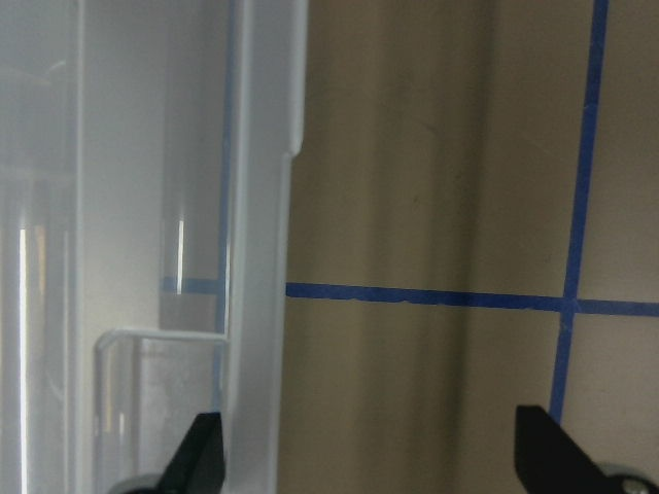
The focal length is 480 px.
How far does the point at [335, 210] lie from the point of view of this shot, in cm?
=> 32.0 centimetres
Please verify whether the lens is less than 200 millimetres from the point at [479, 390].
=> no
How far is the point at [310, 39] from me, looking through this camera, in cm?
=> 30.7 centimetres
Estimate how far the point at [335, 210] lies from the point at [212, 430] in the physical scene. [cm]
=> 20.5 centimetres
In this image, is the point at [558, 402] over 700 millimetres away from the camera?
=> no
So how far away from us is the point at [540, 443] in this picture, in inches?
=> 5.0 inches
